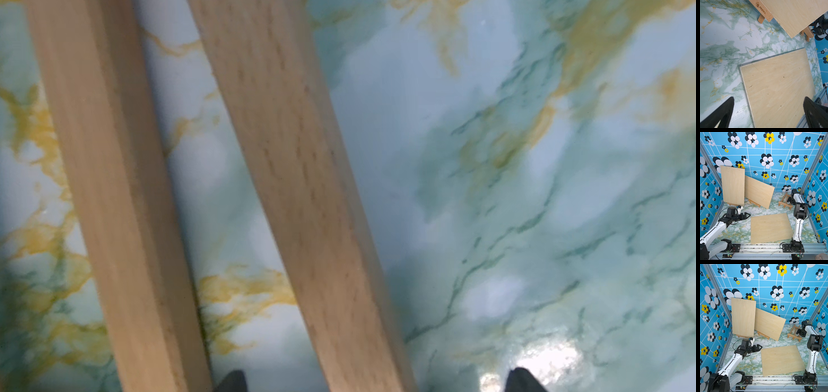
The easel located at (290, 136) closer than 8 cm to the fingertips?
A. Yes
B. No
A
